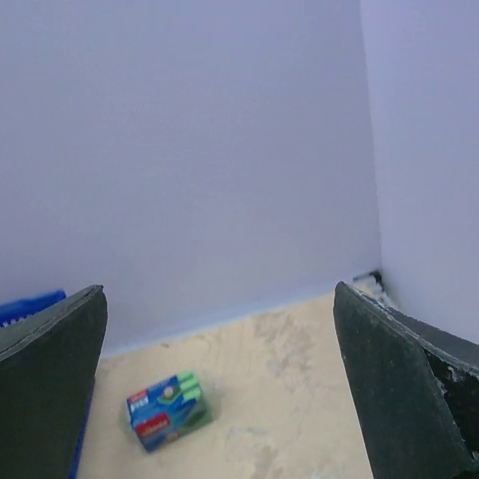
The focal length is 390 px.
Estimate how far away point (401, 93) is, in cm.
56.1
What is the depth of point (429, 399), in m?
0.080
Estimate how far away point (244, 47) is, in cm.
61.0
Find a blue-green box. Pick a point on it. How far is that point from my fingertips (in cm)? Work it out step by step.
Where the fingertips would meet: at (217, 292), depth ≈ 14.9 cm
Blue-green box: at (169, 411), depth ≈ 59.7 cm
Ahead = object depth - fingertip depth = 59.7 - 14.9 = 44.8 cm
Right of the fingertips ≈ -7.8 cm
Down from the fingertips ≈ 23.6 cm
Straight-line distance = √(ahead² + right² + down²) = √(44.8² + (-7.8)² + 23.6²) = 51.2 cm
